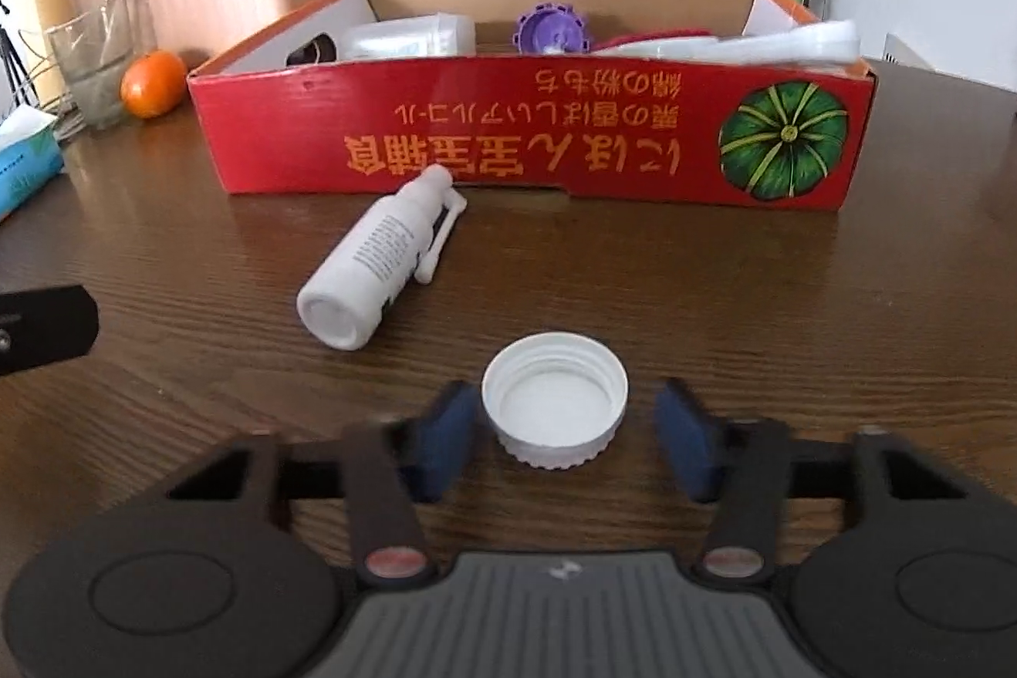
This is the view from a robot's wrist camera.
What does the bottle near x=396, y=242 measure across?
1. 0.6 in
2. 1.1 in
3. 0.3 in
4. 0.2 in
2. 1.1 in
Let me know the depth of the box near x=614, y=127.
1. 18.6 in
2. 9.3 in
2. 9.3 in
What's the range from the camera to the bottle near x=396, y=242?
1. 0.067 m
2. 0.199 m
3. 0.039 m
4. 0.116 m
2. 0.199 m
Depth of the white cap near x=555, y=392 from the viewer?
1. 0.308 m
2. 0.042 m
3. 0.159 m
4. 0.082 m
3. 0.159 m
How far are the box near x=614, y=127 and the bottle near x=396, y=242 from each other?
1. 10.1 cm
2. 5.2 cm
1. 10.1 cm
